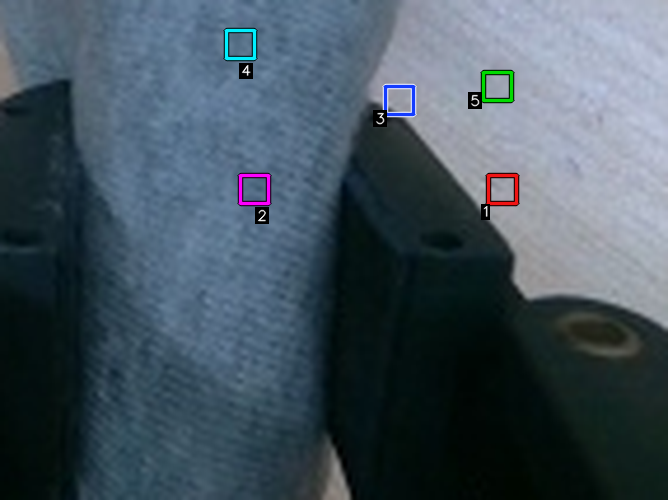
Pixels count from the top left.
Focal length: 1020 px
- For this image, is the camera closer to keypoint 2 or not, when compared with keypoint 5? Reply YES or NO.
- YES
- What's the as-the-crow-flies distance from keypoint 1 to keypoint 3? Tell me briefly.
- Close to 2.2 cm.
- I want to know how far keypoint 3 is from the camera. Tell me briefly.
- It's about 17.5 cm away.
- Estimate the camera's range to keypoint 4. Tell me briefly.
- 8.1 cm from the camera.
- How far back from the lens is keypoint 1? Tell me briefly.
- Its depth is about 17.9 cm.
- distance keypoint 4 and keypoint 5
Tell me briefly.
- Roughly 10.3 cm in a straight line.
